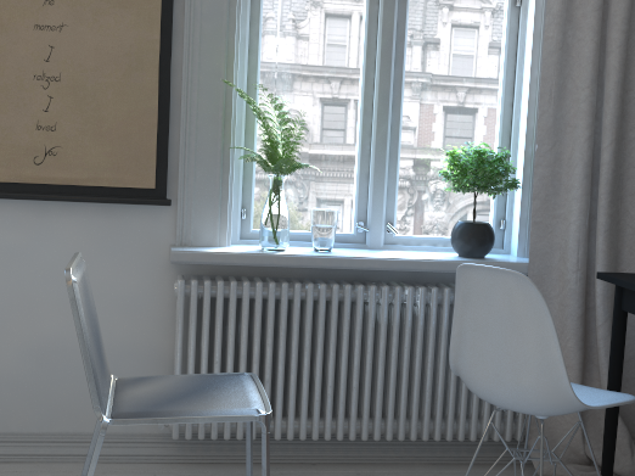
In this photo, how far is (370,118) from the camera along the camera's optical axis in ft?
12.7

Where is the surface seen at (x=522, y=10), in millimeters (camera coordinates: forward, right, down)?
(3882, 737, -817)

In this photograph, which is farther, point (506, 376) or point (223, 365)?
point (223, 365)

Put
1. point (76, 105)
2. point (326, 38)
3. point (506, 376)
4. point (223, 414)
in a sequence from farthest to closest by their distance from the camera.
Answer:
point (326, 38) → point (76, 105) → point (506, 376) → point (223, 414)

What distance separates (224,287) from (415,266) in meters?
0.65

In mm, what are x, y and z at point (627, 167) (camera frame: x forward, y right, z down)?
(3669, 1056, -240)

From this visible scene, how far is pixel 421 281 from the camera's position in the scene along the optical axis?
3.85m

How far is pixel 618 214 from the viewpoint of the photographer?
367 cm

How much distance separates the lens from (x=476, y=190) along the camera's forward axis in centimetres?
367

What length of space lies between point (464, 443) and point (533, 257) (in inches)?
29.3

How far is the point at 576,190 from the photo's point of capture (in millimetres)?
3623

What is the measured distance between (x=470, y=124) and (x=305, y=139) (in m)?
0.61

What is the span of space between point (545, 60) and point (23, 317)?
1955mm

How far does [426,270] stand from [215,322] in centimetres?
73

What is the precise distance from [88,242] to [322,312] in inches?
32.6

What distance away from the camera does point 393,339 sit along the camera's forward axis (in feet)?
12.1

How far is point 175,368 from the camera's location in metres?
3.60

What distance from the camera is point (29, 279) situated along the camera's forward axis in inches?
143

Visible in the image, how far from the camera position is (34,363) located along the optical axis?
3669mm

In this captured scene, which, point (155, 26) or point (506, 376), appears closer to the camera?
point (506, 376)

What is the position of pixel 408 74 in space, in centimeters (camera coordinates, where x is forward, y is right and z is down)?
(389, 33, -59)

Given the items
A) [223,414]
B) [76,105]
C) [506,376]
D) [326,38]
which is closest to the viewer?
[223,414]

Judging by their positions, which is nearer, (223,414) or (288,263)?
(223,414)
